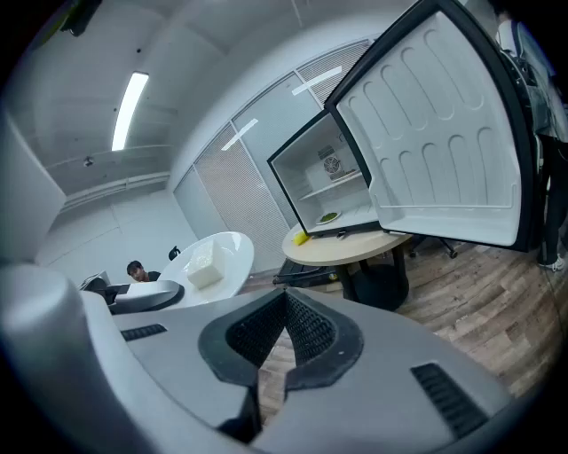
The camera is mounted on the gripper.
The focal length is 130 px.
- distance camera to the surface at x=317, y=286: 129 cm
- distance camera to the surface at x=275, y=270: 222 cm
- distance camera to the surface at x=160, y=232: 223 cm
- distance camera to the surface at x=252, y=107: 143 cm
